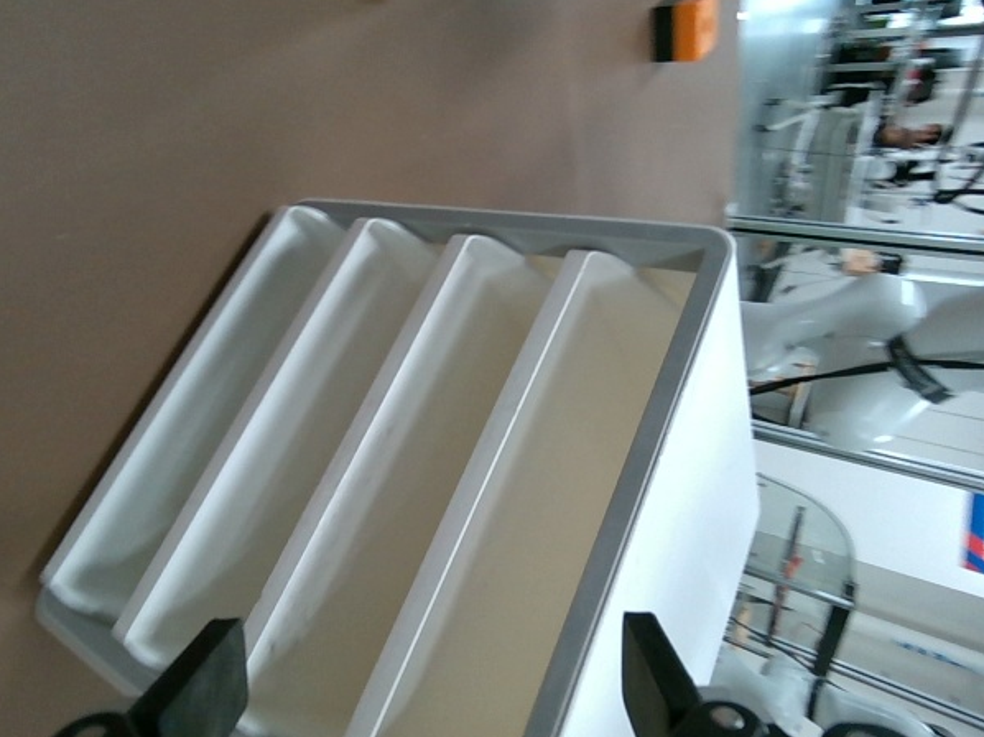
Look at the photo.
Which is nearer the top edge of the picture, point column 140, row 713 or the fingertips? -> The fingertips are nearer the top of the picture than point column 140, row 713.
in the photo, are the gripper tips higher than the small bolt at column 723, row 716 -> Yes.
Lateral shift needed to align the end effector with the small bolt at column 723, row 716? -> About 5.0 centimetres to the right, I think.
